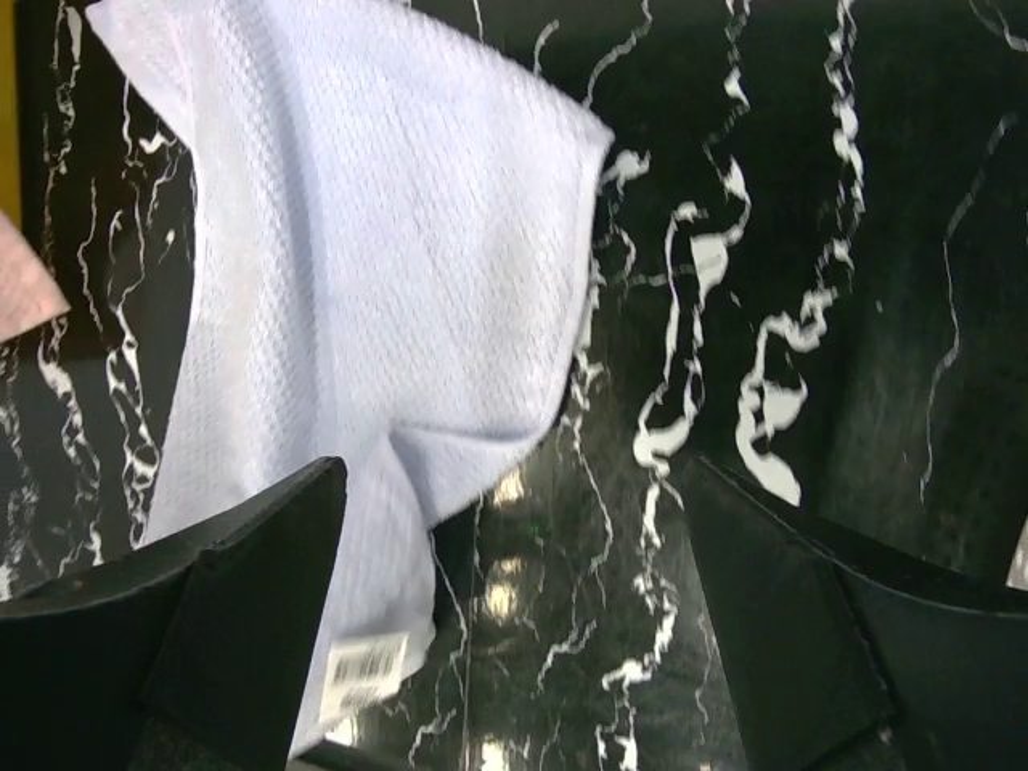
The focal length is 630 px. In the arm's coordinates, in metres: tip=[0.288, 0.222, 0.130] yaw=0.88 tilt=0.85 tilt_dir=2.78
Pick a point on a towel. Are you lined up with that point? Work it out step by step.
Towel: at (397, 185)
Spot straight below the gripper: (616, 418)
Gap right in the image ≈ -0.093 m
Gap up in the image ≈ 0.100 m
Image right, in the arm's axes = (cos(yaw), sin(yaw)) = (cos(0.88), sin(0.88)) = (0.637, 0.771)
Image up, in the arm's axes = (-sin(yaw), cos(yaw)) = (-0.771, 0.637)
Move = gap right · image right + gap up · image up = -0.093 · (0.637, 0.771) + 0.100 · (-0.771, 0.637) = (-0.136, -0.008) m
Goal = tip + move = (0.288, 0.222) + (-0.136, -0.008) = (0.152, 0.214) m
Distance to move = √((-0.136)² + (-0.008)²) = 0.136 m
Lined up (within 0.02 m)? 0.136 ≥ 0.02, so no
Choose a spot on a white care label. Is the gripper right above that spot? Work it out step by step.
White care label: at (365, 667)
Spot straight below the gripper: (616, 418)
Gap right in the image ≈ -0.086 m
Gap up in the image ≈ -0.093 m
Image right, in the arm's axes = (cos(yaw), sin(yaw)) = (cos(0.88), sin(0.88)) = (0.637, 0.771)
Image up, in the arm's axes = (-sin(yaw), cos(yaw)) = (-0.771, 0.637)
Move = gap right · image right + gap up · image up = -0.086 · (0.637, 0.771) + (-0.093) · (-0.771, 0.637) = (0.017, -0.126) m
Goal = tip + move = (0.288, 0.222) + (0.017, -0.126) = (0.305, 0.096) m
Distance to move = √(0.017² + (-0.126)²) = 0.127 m
Lined up (within 0.02 m)? 0.127 ≥ 0.02, so no
